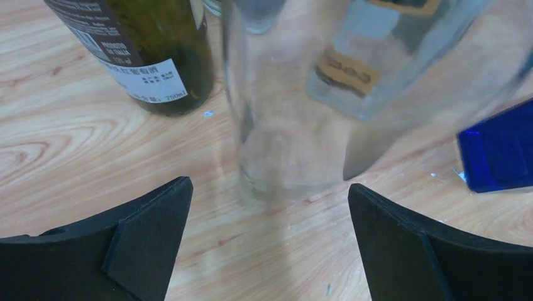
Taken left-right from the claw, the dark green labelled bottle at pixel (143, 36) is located 6 centimeters left.
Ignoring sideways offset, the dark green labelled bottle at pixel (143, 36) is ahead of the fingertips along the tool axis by 5 centimeters.
